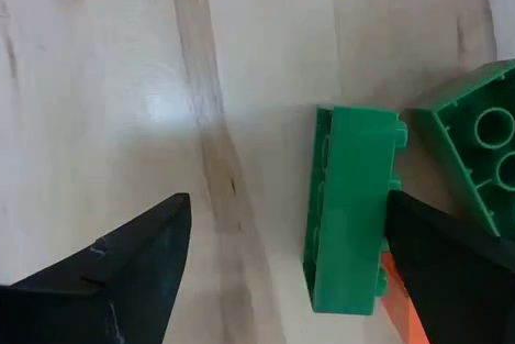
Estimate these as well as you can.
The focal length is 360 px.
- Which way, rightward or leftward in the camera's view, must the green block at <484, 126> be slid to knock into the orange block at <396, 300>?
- Leftward.
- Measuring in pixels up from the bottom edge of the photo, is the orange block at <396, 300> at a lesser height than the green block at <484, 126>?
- Yes.
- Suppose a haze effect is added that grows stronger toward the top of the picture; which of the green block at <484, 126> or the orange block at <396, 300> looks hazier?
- The green block.
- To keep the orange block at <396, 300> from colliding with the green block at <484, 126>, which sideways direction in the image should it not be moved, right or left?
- Right.
